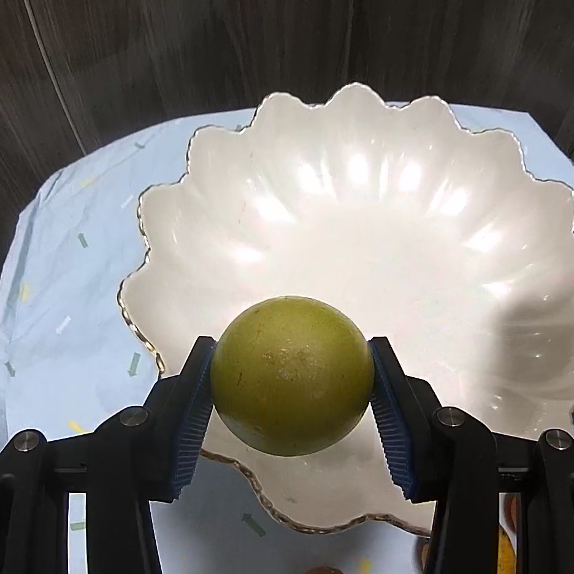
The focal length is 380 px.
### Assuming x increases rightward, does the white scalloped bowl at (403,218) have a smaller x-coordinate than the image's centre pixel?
No

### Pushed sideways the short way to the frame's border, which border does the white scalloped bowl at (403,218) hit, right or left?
Right

